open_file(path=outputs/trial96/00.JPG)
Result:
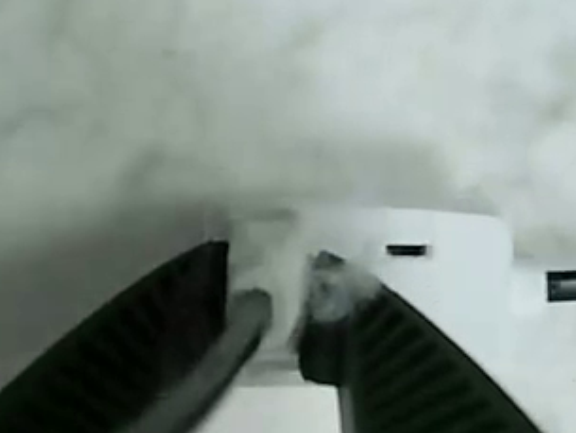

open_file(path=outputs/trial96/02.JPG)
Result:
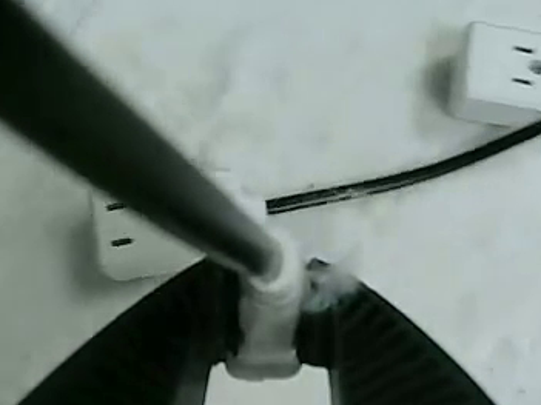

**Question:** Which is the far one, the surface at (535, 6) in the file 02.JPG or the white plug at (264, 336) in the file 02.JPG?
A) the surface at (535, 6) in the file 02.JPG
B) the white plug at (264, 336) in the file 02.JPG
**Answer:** A

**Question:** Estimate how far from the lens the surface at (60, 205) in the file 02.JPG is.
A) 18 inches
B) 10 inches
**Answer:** B

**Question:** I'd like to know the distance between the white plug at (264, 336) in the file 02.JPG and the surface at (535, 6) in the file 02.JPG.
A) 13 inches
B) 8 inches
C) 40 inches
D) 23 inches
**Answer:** B

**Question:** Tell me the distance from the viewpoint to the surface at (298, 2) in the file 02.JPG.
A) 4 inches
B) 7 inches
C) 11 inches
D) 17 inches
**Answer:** C

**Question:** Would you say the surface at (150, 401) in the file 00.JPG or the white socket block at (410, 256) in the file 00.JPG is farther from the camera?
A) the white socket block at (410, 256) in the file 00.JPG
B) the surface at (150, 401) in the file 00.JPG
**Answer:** A

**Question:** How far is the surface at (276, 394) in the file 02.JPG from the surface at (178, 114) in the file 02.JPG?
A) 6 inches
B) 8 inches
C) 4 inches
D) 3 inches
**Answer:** C

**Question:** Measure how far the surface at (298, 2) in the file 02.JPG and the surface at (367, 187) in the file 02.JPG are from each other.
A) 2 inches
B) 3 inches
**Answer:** B

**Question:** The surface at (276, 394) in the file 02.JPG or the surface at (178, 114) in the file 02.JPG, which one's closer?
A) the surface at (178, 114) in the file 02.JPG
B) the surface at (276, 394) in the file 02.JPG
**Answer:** B

